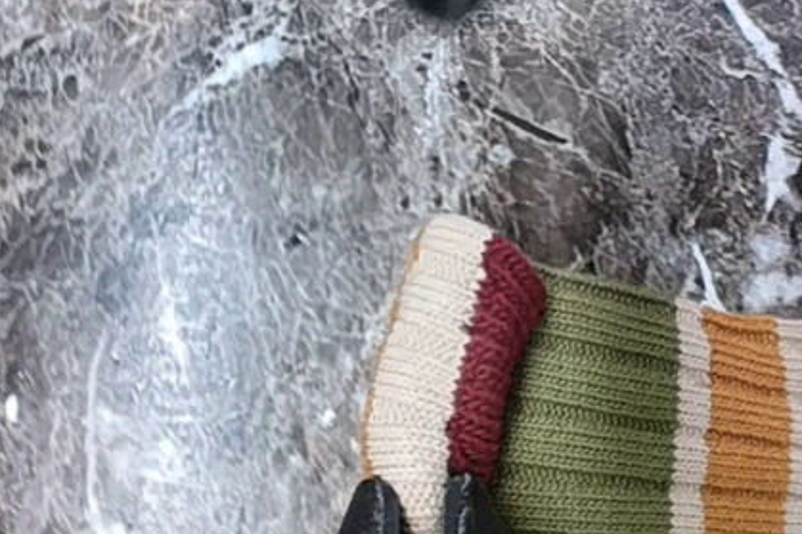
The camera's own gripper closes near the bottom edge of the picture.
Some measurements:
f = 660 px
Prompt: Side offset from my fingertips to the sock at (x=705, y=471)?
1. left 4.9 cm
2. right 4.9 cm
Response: 2

